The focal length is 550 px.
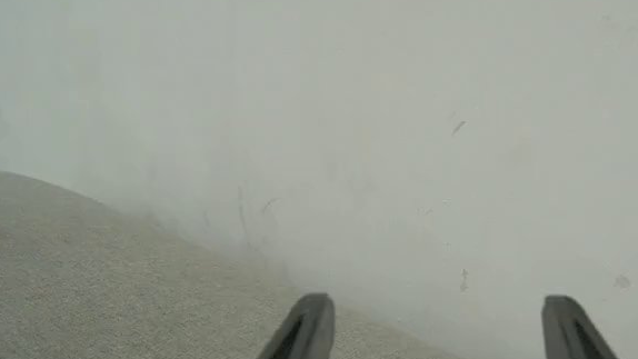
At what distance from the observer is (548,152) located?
14.54 inches

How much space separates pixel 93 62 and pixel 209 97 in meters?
0.18

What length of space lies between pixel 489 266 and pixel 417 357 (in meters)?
0.13

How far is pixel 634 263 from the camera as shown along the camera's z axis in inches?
13.60

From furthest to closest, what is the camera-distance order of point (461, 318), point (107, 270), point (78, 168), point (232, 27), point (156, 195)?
point (78, 168) → point (156, 195) → point (232, 27) → point (461, 318) → point (107, 270)

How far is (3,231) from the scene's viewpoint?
1.485 feet

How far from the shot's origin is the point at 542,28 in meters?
0.35

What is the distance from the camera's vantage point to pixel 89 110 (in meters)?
0.72

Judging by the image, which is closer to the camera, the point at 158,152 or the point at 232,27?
the point at 232,27

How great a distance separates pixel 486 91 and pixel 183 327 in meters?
0.26

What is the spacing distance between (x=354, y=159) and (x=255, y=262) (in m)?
0.19

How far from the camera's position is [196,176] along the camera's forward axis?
633 millimetres

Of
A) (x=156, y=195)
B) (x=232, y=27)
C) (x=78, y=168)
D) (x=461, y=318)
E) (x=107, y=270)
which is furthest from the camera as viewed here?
(x=78, y=168)

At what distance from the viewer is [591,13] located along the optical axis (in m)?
0.33

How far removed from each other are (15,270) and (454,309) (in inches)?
12.48

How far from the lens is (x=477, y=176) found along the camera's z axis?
0.41 meters

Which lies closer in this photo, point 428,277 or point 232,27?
point 428,277

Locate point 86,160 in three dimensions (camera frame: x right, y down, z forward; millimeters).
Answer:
(-280, -20, 753)

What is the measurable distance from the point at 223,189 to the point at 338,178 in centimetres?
15.7

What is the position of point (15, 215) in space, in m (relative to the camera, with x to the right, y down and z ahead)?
(-0.234, 0.030, 0.485)

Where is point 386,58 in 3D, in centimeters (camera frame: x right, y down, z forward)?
(5.3, -9.4, 43.8)

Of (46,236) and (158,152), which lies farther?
(158,152)

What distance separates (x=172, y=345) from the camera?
0.32m
